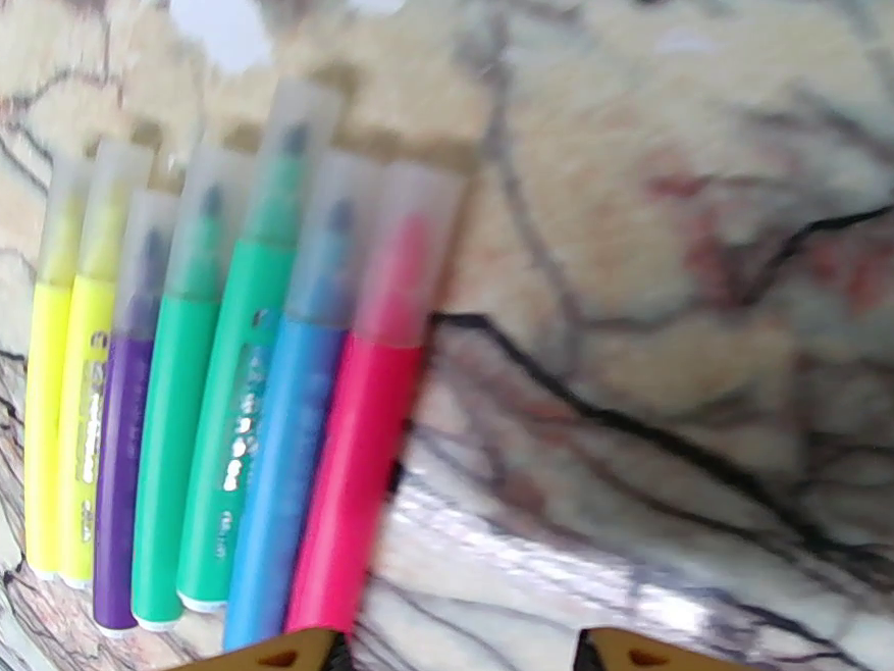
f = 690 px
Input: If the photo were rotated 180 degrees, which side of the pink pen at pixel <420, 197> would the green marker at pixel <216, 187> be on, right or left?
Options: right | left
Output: right
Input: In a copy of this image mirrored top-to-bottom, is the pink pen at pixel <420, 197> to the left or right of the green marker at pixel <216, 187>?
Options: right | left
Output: right
